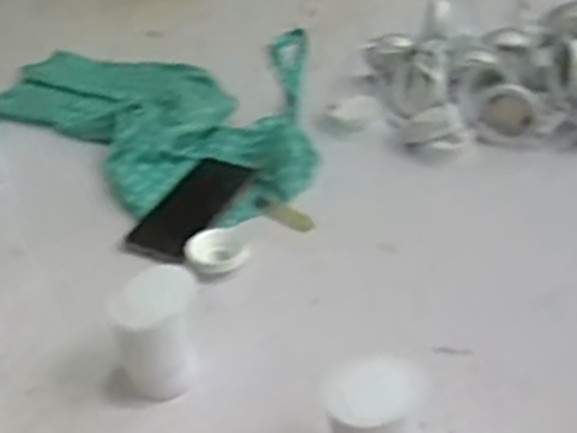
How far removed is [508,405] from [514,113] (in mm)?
409

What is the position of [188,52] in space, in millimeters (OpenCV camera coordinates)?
(-150, -244, 1308)

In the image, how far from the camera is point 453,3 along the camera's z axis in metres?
1.14

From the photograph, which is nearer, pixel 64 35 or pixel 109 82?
pixel 109 82

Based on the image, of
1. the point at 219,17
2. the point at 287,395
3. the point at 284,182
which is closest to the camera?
the point at 287,395

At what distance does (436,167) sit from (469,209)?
0.10 m

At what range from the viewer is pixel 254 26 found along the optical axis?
1332mm

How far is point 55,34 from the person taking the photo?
1.42 metres

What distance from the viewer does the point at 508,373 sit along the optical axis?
702mm

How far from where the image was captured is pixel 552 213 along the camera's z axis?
33.67 inches

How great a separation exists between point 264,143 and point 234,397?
37.2 centimetres

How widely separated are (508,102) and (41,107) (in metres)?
0.59

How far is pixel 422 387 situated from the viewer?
2.290ft

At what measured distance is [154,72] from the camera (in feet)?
3.92

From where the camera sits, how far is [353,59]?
3.711 ft

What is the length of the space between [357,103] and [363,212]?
21.5 centimetres

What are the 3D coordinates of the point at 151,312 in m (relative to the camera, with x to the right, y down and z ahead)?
(-0.109, 0.077, 0.685)

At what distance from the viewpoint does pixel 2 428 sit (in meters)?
0.71

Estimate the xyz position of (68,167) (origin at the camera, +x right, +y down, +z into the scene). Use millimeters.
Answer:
(-255, -57, 1006)

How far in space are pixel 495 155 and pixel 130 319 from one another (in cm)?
48.0

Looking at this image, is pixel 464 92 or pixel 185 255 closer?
pixel 185 255

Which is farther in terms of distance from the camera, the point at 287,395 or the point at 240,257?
the point at 240,257

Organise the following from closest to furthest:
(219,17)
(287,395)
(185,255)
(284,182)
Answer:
(287,395), (185,255), (284,182), (219,17)
